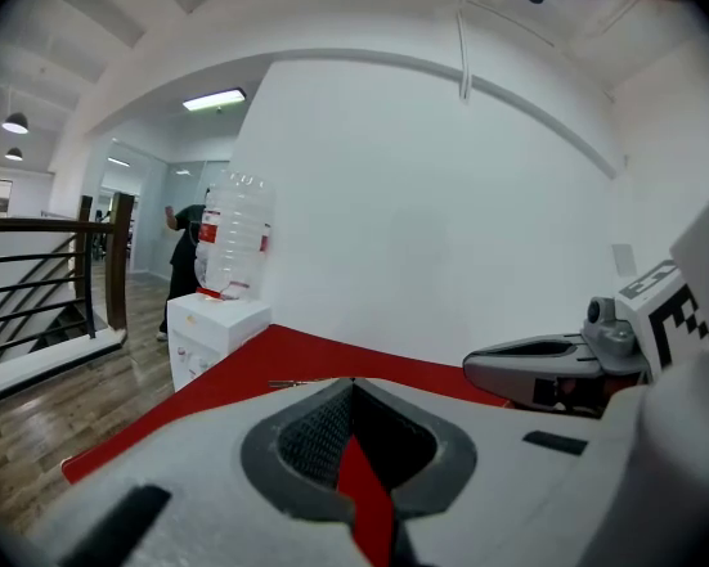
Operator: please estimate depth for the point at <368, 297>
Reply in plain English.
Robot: It's 781 millimeters away.
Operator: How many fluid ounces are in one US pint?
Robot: There are 16 US fluid ounces in one US pint.
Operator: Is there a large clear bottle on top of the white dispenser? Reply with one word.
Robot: Yes
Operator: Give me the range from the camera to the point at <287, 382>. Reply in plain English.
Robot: 477 millimeters, roughly.
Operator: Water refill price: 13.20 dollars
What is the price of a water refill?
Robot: 13.20 dollars
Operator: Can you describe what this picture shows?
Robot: A wide-angle view from a robot gripper shows a red-topped table against a white wall, with a second gripper on the right and a water dispenser, a person and a stair railing on the left.
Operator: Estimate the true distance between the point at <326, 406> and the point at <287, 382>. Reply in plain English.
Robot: Looks like 486 millimeters.
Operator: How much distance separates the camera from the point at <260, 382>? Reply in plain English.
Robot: 447 millimeters from the camera.
